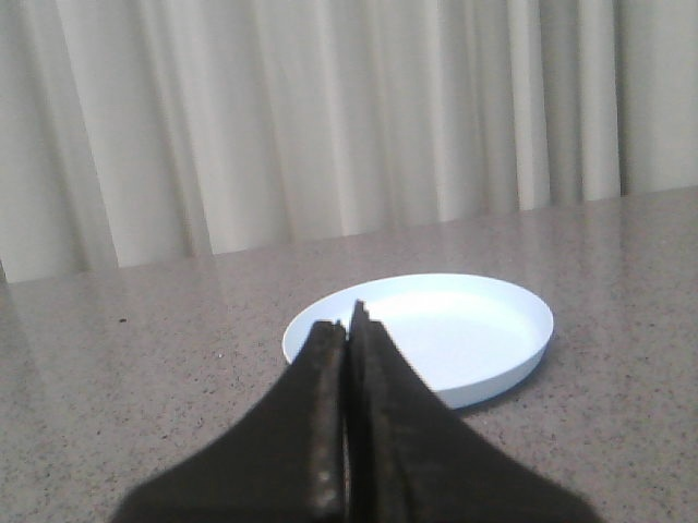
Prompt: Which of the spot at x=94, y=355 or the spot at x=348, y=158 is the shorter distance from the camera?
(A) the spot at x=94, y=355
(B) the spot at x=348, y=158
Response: A

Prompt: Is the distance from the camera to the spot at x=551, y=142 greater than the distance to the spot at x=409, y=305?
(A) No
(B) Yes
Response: B

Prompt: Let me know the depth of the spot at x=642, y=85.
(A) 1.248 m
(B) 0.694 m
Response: B

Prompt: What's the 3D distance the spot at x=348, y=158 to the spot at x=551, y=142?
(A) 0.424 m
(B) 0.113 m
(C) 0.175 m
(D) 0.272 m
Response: D

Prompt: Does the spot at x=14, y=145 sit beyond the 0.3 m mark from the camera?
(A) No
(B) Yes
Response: B

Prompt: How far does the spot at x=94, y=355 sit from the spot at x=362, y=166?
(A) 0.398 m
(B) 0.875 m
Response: A

